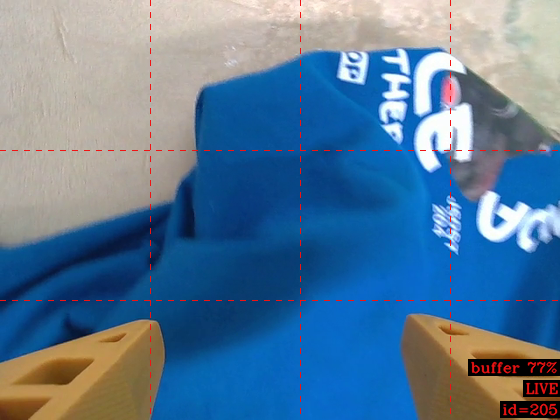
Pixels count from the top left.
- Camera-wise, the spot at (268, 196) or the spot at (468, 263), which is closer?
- The nearer to the camera, of the spot at (268, 196) and the spot at (468, 263), is the spot at (268, 196).
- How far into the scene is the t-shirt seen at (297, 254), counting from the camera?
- The camera depth at the t-shirt seen at (297, 254) is 0.130 m.
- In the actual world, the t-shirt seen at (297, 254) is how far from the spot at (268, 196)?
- The vector from the t-shirt seen at (297, 254) to the spot at (268, 196) has a length of 0.026 m.
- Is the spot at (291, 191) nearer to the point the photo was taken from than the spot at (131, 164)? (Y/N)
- Y.
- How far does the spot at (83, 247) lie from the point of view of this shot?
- The estimated depth of the spot at (83, 247) from the camera is 0.141 m.
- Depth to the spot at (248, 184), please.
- The depth of the spot at (248, 184) is 0.137 m.
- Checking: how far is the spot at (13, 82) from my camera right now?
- The depth of the spot at (13, 82) is 0.145 m.
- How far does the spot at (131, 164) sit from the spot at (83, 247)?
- Measured point to point, the spot at (83, 247) and the spot at (131, 164) are 0.043 m apart.
